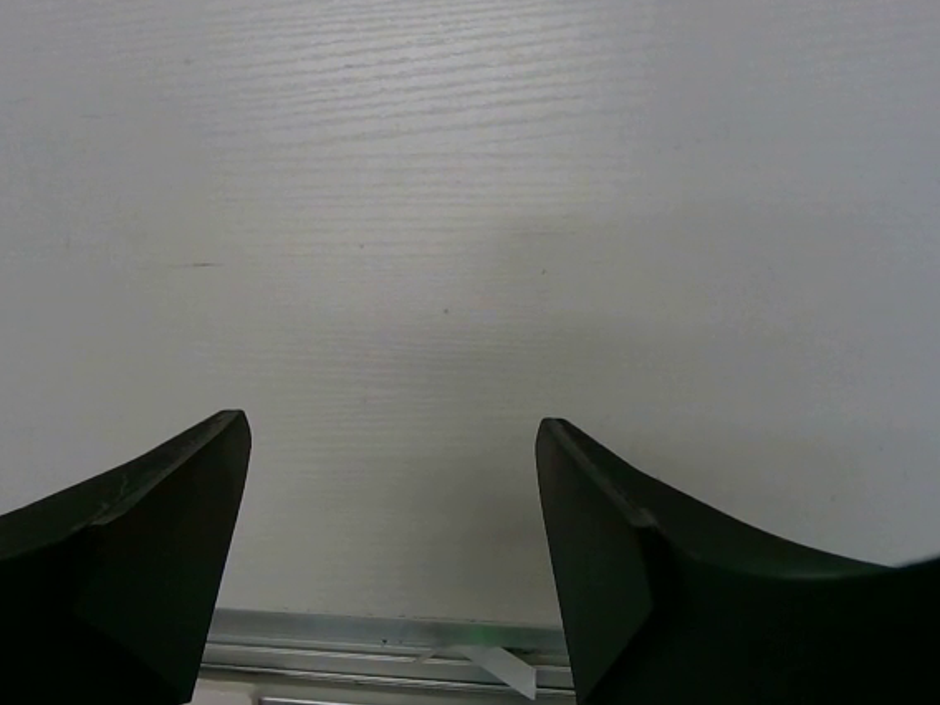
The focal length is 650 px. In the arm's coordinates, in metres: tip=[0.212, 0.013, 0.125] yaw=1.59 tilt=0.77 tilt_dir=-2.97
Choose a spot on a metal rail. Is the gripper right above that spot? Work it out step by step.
Metal rail: pixel (384, 647)
Spot straight below the gripper: (445, 364)
Offset right in the image: about -0.030 m
Offset up in the image: about -0.138 m
Image right, in the arm's axes = (cos(yaw), sin(yaw)) = (cos(1.59), sin(1.59)) = (-0.019, 1.000)
Image up, in the arm's axes = (-sin(yaw), cos(yaw)) = (-1.000, -0.019)
Move = offset right * image right + offset up * image up = -0.030 * (-0.019, 1.000) + (-0.138) * (-1.000, -0.019) = (0.139, -0.027) m
Target = tip + move = (0.212, 0.013) + (0.139, -0.027) = (0.351, -0.014) m
Distance to move = sqrt(0.139^2 + (-0.027)^2) = 0.142 m
Lined up (within 0.02 m)? 0.142 >= 0.02, so no
